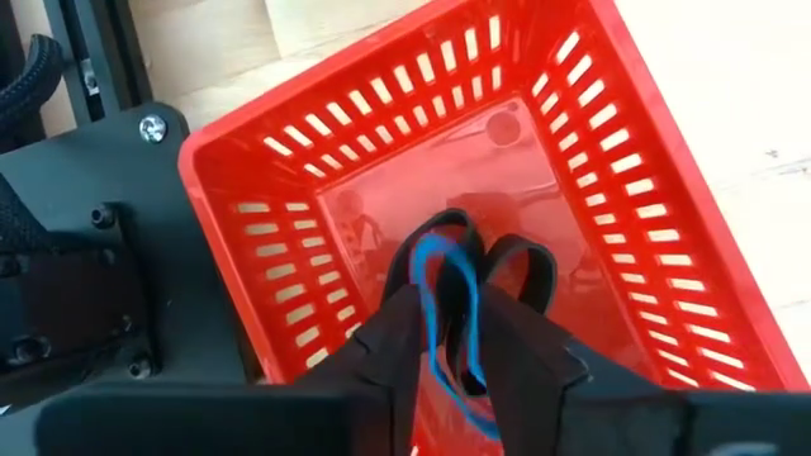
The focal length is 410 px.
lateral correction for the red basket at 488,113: right
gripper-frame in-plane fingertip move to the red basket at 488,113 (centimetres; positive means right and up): [2, 4]
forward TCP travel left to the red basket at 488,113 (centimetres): 6
